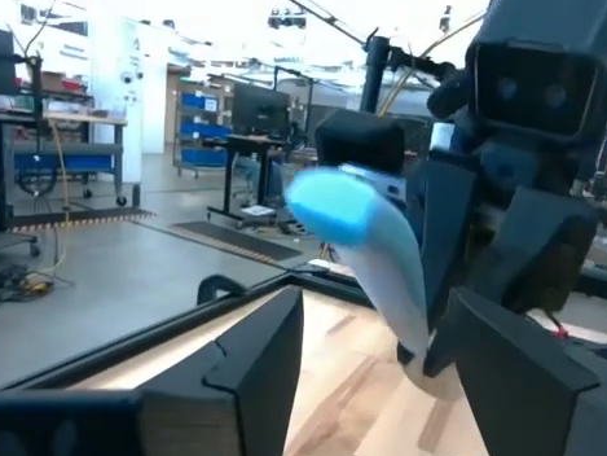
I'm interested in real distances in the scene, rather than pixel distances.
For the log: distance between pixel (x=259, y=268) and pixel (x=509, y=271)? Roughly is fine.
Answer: 339 cm.
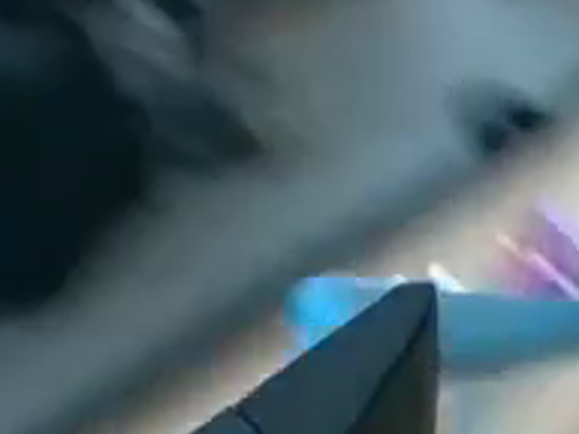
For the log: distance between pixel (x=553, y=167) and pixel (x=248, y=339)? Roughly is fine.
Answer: 25 cm.
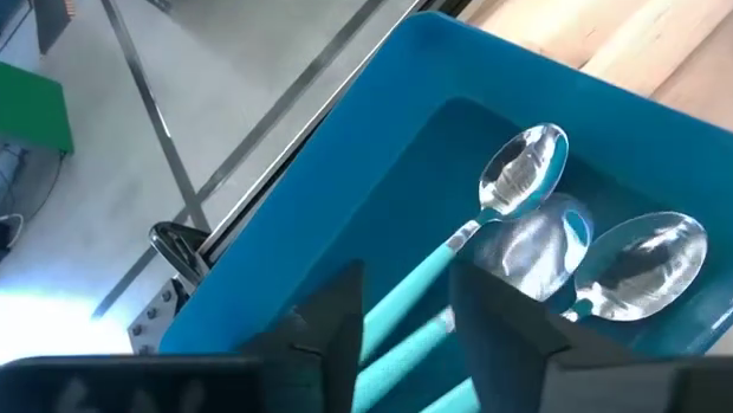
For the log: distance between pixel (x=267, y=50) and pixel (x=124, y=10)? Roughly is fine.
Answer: 166 cm.
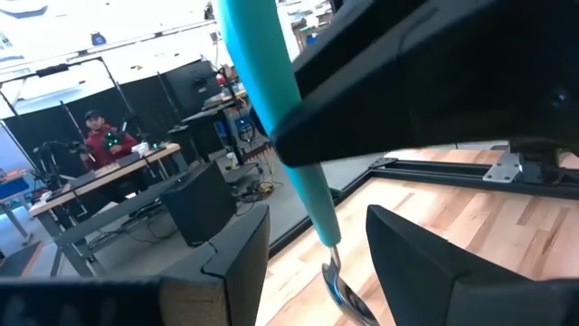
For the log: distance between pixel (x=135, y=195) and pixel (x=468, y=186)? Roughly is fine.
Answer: 288 cm.
